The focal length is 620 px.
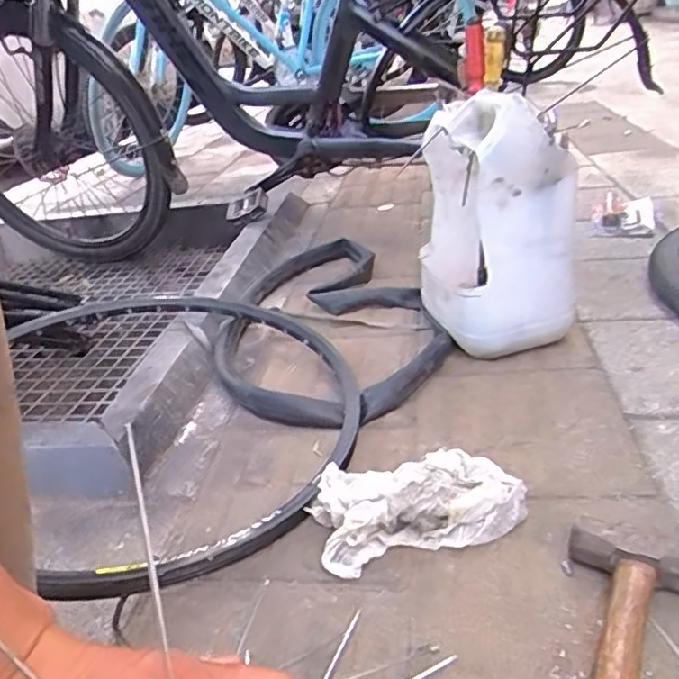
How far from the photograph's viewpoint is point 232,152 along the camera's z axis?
2.404m

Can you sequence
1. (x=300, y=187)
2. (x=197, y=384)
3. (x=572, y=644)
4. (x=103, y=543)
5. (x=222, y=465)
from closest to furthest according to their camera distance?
(x=572, y=644) < (x=103, y=543) < (x=222, y=465) < (x=197, y=384) < (x=300, y=187)

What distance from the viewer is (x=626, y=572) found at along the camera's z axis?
20.02 inches

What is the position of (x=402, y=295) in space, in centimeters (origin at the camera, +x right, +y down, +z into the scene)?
(10.8, -7.4, 105.4)

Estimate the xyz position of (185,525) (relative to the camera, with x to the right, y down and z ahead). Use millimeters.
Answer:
(-169, 203, 676)

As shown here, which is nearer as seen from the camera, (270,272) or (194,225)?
(270,272)

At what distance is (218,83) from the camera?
53.81 inches

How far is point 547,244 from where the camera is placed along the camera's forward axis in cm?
79.6

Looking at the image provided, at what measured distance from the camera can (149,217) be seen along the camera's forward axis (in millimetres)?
1584

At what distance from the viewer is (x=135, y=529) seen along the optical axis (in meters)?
0.690

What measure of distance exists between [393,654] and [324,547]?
121mm

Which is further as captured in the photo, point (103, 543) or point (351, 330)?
point (351, 330)

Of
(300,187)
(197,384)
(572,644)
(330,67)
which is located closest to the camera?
(572,644)

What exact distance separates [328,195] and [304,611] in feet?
4.563

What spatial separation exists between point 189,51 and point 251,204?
34.7 cm

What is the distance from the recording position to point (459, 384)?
83.4cm

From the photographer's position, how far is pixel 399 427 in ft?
2.521

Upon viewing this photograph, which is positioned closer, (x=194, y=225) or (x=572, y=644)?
(x=572, y=644)

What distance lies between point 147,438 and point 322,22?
1.985 metres

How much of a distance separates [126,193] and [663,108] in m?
1.831

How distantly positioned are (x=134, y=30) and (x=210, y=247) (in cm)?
102.1

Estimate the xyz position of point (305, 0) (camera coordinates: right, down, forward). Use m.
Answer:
(-0.132, -1.321, 2.408)

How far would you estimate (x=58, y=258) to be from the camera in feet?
5.521
